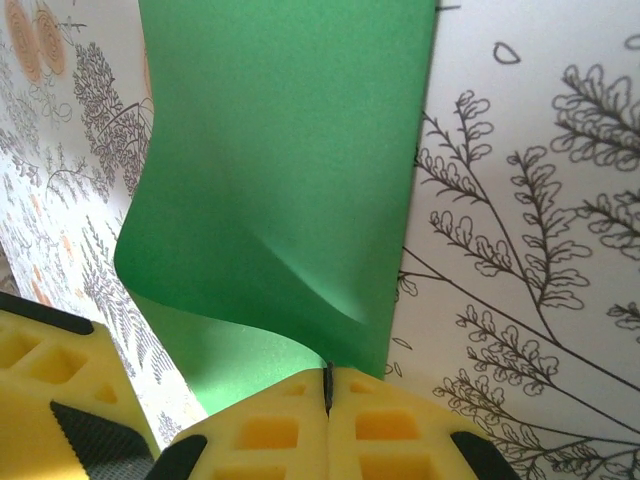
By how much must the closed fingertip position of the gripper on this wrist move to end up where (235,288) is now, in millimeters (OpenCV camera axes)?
(-28, -21, 27)

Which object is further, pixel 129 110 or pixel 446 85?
pixel 129 110

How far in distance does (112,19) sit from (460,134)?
0.13m

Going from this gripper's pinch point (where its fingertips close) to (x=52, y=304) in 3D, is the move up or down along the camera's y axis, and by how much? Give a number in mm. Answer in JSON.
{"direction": "down", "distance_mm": 31}

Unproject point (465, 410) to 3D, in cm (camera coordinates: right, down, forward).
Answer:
(3.0, 3.6, 8.3)

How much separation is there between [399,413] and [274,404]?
2.3cm

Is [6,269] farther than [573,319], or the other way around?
[6,269]

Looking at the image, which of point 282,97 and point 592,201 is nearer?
point 592,201

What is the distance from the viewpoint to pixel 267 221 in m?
0.10

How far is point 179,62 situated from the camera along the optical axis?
0.11 m

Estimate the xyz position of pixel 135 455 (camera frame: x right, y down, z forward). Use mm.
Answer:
(-43, 49, 88)

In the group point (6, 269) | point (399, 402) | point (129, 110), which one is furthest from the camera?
point (6, 269)

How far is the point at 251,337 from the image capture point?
120 millimetres

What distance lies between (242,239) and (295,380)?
45 mm

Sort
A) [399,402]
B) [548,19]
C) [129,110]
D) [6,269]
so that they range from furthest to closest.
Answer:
[6,269] → [129,110] → [399,402] → [548,19]

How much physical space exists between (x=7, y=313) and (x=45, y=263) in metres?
0.29

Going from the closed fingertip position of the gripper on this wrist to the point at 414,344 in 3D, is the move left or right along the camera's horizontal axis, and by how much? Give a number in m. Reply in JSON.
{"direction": "right", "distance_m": 0.019}

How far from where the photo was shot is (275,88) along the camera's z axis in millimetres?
87

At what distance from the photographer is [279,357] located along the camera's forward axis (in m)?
0.11

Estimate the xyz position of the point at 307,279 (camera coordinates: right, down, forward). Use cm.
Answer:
(-0.4, 1.0, 10.1)

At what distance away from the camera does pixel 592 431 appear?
0.216 feet

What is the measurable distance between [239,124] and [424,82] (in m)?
0.05

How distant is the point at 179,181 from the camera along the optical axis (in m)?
0.12

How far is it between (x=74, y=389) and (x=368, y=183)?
3.20 inches

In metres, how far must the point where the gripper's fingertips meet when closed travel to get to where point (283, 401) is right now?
0.02

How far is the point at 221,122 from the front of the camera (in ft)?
0.34

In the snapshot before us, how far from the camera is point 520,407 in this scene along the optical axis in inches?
2.89
